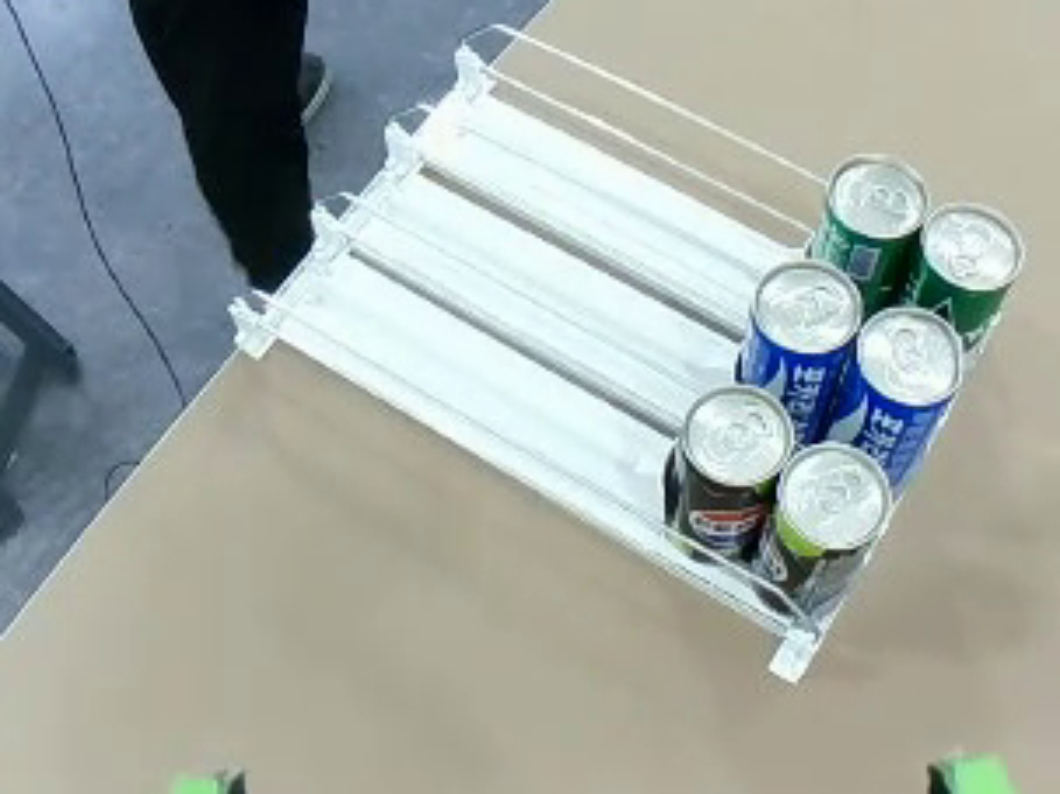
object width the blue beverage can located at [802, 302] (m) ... 0.05
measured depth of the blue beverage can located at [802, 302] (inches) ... 23
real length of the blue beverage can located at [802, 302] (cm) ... 7
